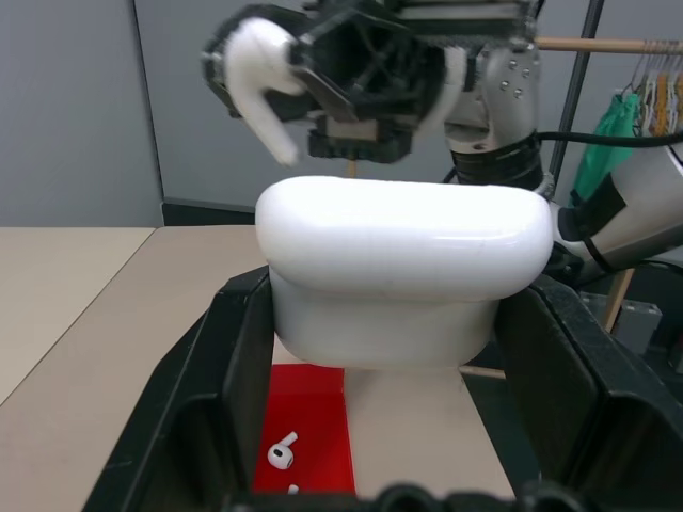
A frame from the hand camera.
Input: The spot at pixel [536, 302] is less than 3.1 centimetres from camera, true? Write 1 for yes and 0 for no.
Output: 0
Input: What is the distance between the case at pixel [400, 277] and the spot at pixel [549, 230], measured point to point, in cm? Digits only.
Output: 2.8
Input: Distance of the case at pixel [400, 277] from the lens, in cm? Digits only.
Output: 7.3
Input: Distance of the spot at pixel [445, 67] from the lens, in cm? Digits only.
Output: 16.2
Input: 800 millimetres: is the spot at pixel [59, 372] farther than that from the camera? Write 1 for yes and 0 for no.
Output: 0
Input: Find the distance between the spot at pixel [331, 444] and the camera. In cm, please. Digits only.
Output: 31.3
